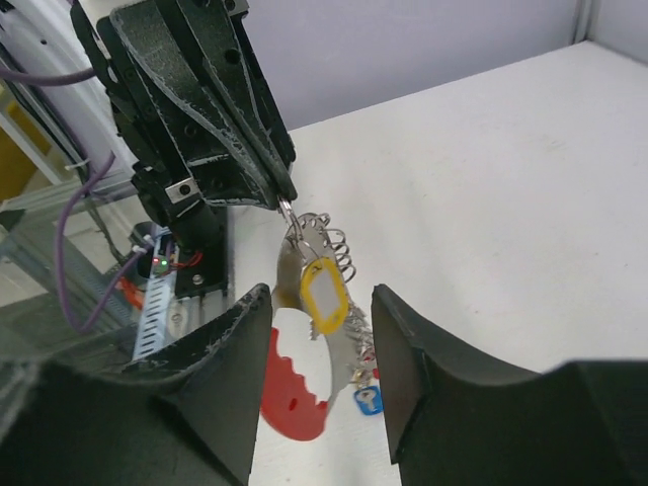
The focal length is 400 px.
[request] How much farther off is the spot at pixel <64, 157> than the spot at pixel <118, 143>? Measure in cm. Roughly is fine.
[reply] 30 cm
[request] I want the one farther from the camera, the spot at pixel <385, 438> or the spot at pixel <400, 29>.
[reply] the spot at pixel <400, 29>
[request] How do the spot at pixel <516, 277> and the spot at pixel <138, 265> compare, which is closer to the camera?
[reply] the spot at pixel <516, 277>
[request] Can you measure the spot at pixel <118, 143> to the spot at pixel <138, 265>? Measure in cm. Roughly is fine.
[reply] 20 cm
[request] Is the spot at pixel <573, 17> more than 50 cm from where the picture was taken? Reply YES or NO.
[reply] YES
